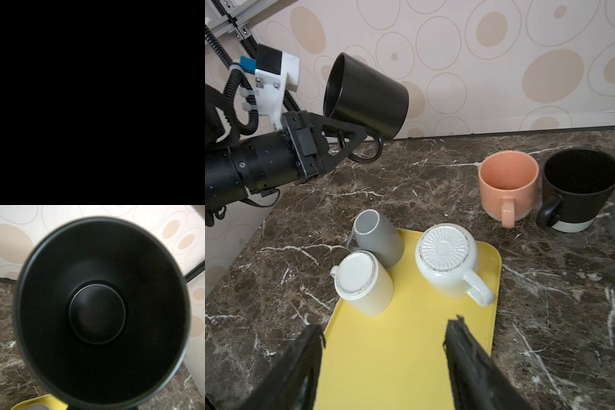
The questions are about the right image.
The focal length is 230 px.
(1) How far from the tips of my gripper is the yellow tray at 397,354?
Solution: It measures 31.9 cm.
